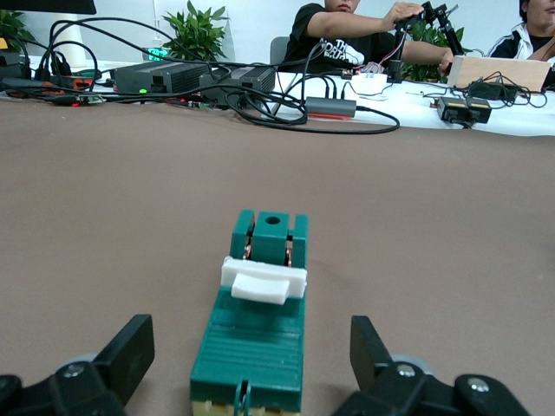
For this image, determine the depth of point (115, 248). 24.2 cm from the camera.
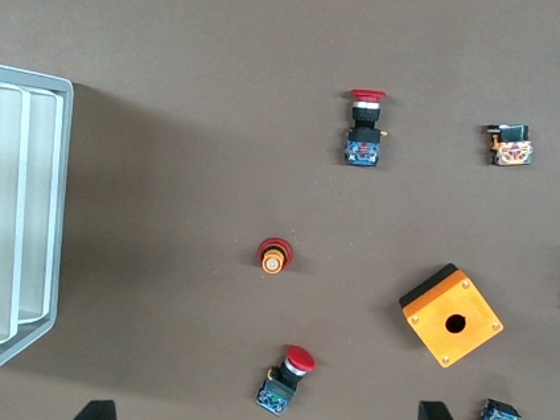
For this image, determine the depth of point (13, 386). 63.6 cm from the camera.
